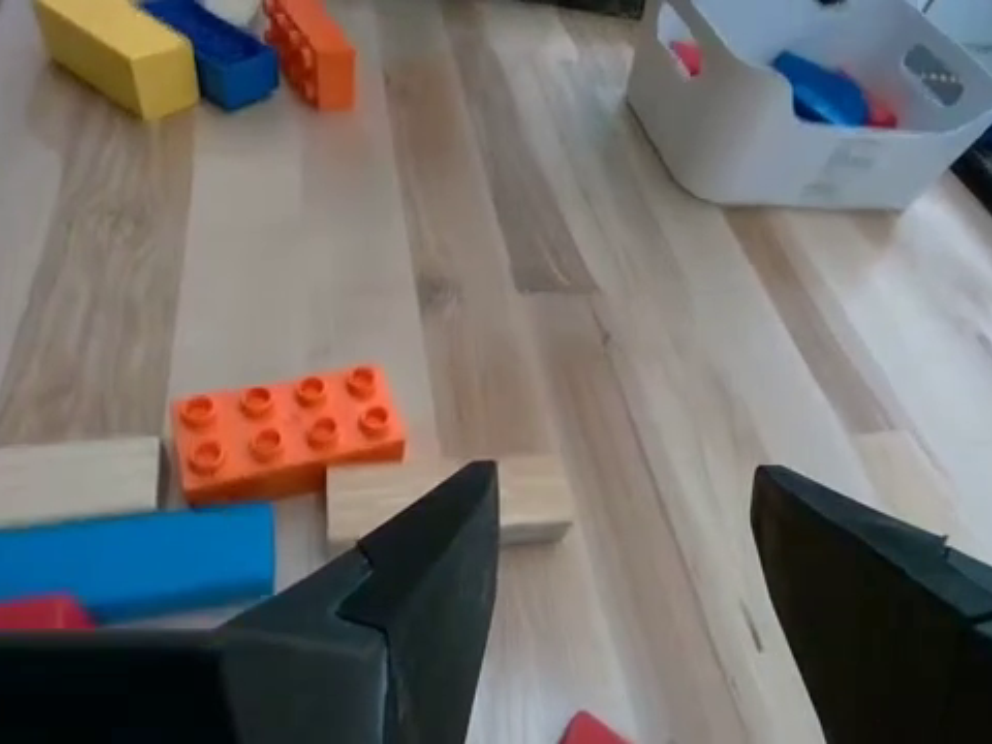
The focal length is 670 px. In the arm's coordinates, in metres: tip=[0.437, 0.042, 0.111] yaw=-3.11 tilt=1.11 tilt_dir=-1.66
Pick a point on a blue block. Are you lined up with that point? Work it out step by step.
Blue block: pixel (166, 561)
Spot straight below the gripper: (512, 700)
Offset right in the picture ≈ -0.097 m
Offset up in the picture ≈ 0.021 m
Picture right, in the arm's axes = (cos(yaw), sin(yaw)) = (cos(-3.11), sin(-3.11)) = (-1.000, -0.032)
Picture up, in the arm's axes = (-sin(yaw), cos(yaw)) = (0.032, -1.000)
Move = offset right * picture right + offset up * picture up = -0.097 * (-1.000, -0.032) + 0.021 * (0.032, -1.000) = (0.098, -0.018) m
Goal = tip + move = (0.437, 0.042) + (0.098, -0.018) = (0.535, 0.024) m
Distance to move = sqrt(0.098^2 + (-0.018)^2) = 0.100 m
Lined up (within 0.02 m)? 0.100 >= 0.02, so no
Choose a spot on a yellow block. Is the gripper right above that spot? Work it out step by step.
Yellow block: pixel (125, 52)
Spot straight below the gripper: (512, 700)
Offset right in the picture ≈ -0.186 m
Offset up in the picture ≈ 0.227 m
Picture right, in the arm's axes = (cos(yaw), sin(yaw)) = (cos(-3.11), sin(-3.11)) = (-1.000, -0.032)
Picture up, in the arm's axes = (-sin(yaw), cos(yaw)) = (0.032, -1.000)
Move = offset right * picture right + offset up * picture up = -0.186 * (-1.000, -0.032) + 0.227 * (0.032, -1.000) = (0.193, -0.221) m
Goal = tip + move = (0.437, 0.042) + (0.193, -0.221) = (0.630, -0.179) m
Distance to move = sqrt(0.193^2 + (-0.221)^2) = 0.293 m
Lined up (within 0.02 m)? 0.293 >= 0.02, so no
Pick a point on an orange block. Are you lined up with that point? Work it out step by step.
Orange block: pixel (261, 435)
Spot straight below the gripper: (512, 700)
Offset right in the picture ≈ -0.083 m
Offset up in the picture ≈ 0.059 m
Picture right, in the arm's axes = (cos(yaw), sin(yaw)) = (cos(-3.11), sin(-3.11)) = (-1.000, -0.032)
Picture up, in the arm's axes = (-sin(yaw), cos(yaw)) = (0.032, -1.000)
Move = offset right * picture right + offset up * picture up = -0.083 * (-1.000, -0.032) + 0.059 * (0.032, -1.000) = (0.085, -0.056) m
Goal = tip + move = (0.437, 0.042) + (0.085, -0.056) = (0.522, -0.014) m
Distance to move = sqrt(0.085^2 + (-0.056)^2) = 0.102 m
Lined up (within 0.02 m)? 0.102 >= 0.02, so no
